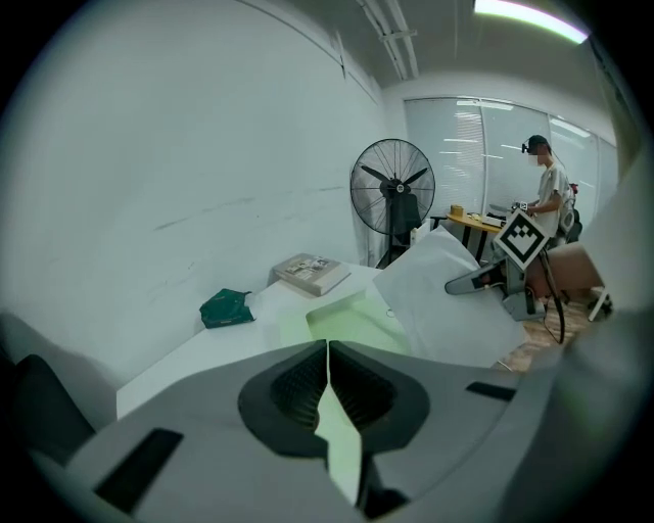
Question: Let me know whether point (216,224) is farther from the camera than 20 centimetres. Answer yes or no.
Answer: Yes

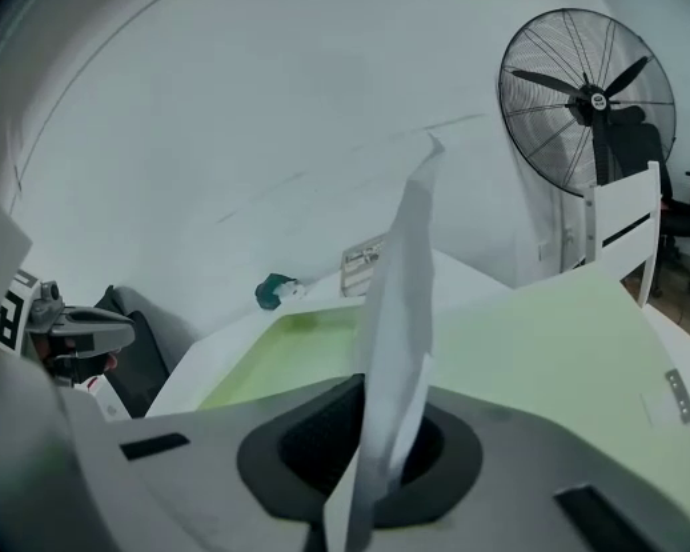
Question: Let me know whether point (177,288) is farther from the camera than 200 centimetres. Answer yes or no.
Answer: No

